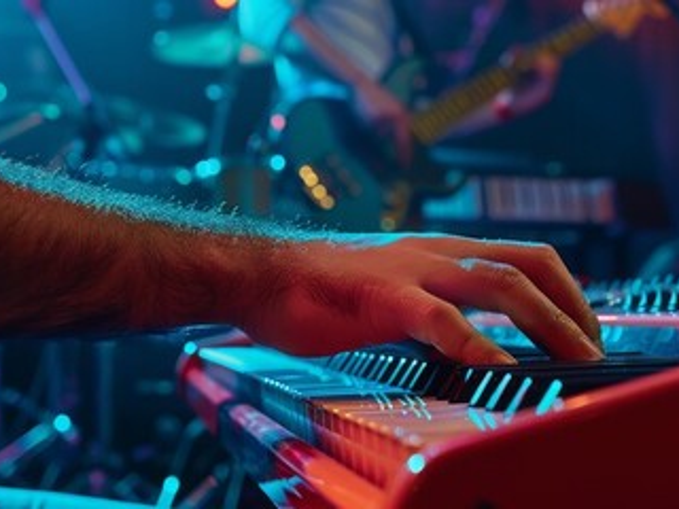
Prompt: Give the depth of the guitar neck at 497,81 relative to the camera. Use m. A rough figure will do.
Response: It's about 3.56 meters away.

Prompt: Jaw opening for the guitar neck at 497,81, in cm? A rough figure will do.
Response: It's about 5 centimeters across.

